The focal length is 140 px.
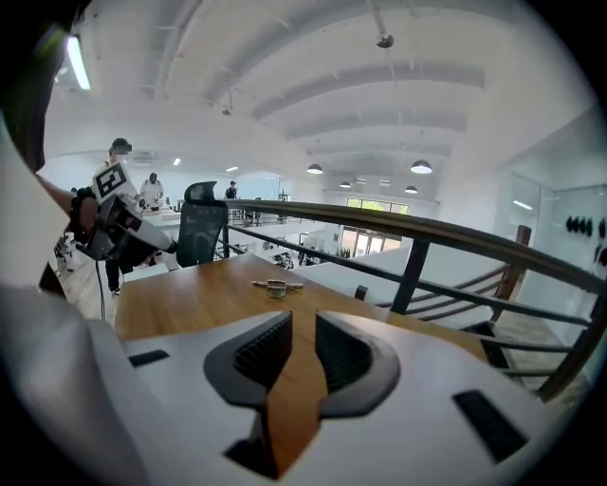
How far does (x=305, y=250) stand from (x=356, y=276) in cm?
168.9

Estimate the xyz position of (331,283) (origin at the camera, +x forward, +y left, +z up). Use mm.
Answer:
(2321, -477, -747)

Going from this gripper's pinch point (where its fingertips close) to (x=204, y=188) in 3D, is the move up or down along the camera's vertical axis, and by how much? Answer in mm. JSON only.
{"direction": "up", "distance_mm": 426}

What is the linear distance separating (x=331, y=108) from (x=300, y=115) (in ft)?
3.135

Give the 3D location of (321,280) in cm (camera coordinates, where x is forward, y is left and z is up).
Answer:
(242.2, -32.8, -72.3)

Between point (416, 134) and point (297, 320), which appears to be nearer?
point (297, 320)

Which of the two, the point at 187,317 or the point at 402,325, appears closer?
the point at 187,317

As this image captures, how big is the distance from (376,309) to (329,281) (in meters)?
2.042

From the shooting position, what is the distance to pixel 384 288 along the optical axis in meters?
1.863

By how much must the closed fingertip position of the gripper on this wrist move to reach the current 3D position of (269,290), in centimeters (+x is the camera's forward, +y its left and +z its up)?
(32.6, 9.9, -11.2)

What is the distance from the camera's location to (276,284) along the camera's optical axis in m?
0.438

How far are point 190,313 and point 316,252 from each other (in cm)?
56.3

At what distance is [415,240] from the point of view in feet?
1.408

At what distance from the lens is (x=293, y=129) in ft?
13.570

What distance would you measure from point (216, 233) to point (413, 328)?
3.625ft

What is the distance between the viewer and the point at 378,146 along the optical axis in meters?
4.004

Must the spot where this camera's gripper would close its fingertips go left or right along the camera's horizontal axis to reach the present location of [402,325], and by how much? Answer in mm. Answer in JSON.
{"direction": "right", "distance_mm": 282}

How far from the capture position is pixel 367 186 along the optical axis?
575.5 centimetres

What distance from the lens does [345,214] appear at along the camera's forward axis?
0.553 m

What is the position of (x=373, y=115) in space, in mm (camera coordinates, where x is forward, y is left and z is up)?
(2776, -1816, 3216)

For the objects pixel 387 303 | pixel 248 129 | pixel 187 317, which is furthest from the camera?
pixel 248 129

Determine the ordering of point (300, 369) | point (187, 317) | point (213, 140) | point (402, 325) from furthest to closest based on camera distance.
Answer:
1. point (213, 140)
2. point (402, 325)
3. point (187, 317)
4. point (300, 369)

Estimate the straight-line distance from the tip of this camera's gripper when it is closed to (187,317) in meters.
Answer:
0.356

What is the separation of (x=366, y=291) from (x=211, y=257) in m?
2.031

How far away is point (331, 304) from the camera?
0.404 meters

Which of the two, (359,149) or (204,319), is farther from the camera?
(359,149)

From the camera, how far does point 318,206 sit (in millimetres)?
627
